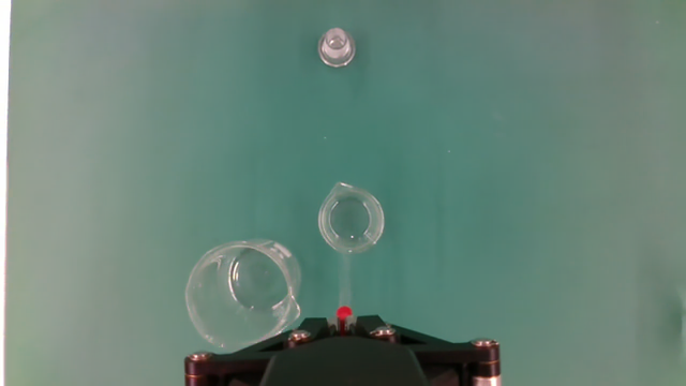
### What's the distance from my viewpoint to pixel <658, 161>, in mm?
Somewhere near 504 millimeters.

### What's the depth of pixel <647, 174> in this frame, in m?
0.504 meters from the camera.

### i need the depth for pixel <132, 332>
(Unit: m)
0.503 meters, roughly.

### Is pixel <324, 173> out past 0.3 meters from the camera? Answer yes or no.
yes

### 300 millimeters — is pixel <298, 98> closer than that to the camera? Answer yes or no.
no

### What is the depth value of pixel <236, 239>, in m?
It's about 0.506 meters away.

